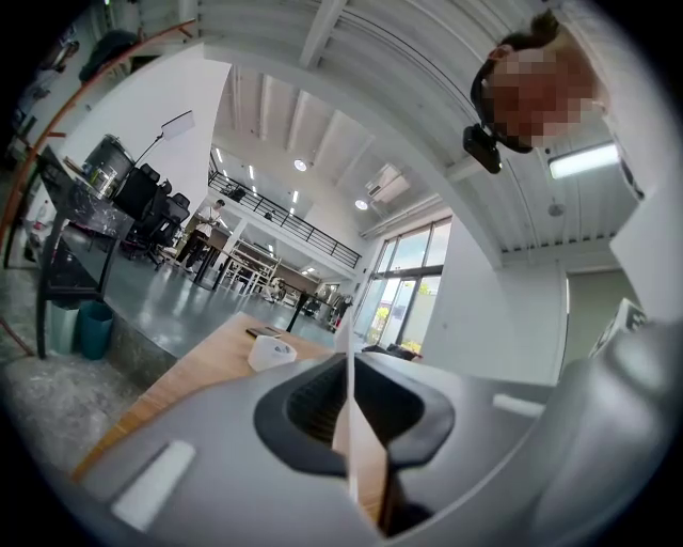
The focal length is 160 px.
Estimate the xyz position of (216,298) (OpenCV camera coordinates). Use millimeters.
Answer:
(-2202, 427, 2313)

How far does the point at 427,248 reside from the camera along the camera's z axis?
4.623m

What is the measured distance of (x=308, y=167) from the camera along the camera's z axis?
580.7 centimetres

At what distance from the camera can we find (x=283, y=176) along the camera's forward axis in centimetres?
559.3

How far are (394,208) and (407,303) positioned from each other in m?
3.875

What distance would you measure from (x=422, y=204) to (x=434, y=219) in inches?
25.61

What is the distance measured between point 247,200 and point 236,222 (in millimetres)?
985

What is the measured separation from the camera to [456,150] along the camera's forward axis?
1.280m

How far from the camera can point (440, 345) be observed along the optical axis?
2.701 metres

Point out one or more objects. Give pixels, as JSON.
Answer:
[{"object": "card", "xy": [349, 353]}]

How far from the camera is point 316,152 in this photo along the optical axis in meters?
5.208

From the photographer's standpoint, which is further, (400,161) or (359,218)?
(359,218)

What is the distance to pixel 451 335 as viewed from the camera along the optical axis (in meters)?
2.602

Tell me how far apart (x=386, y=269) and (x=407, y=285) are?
1.341 m

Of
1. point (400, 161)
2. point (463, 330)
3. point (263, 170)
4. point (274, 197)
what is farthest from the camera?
point (274, 197)

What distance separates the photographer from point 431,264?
425.8 centimetres

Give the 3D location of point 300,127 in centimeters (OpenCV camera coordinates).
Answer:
(-153.7, -505.2, 433.1)

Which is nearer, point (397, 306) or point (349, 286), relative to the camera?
point (397, 306)
